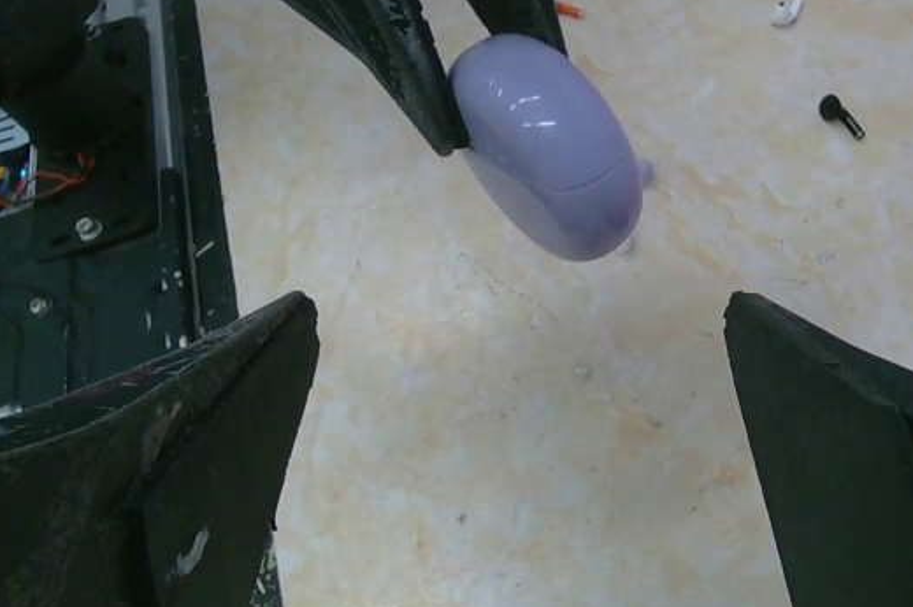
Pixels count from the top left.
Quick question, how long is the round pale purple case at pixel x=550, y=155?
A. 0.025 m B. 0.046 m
B

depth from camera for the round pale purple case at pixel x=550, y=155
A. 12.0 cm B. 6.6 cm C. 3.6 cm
A

